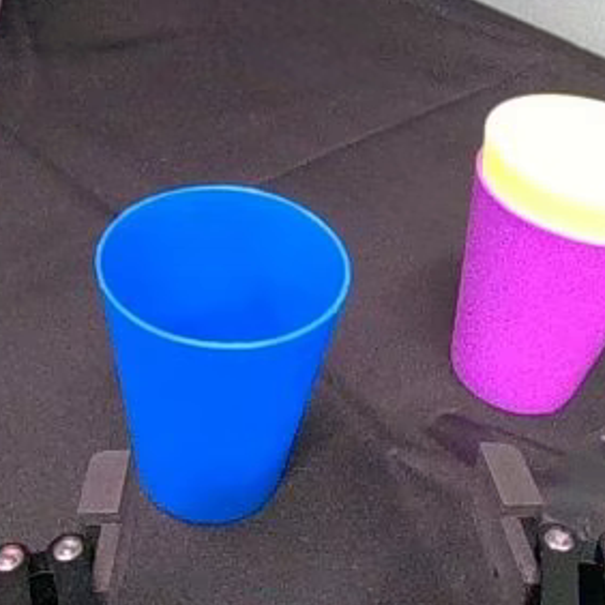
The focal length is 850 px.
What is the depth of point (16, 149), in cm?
39.5
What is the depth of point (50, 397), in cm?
27.7
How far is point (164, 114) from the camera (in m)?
0.43
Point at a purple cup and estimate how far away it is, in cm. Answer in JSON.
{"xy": [546, 299], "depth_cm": 24.8}
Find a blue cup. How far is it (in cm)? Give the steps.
Location: (226, 279)
Edges: (206, 187), (269, 494)
Apparent size = √((269 - 206)² + (494 - 187)²) = 313 px
Real size ≈ 9.0 cm
Distance from the camera = focal length · real size / apparent size = 850 · 9.0 / 313 = 24.4 cm
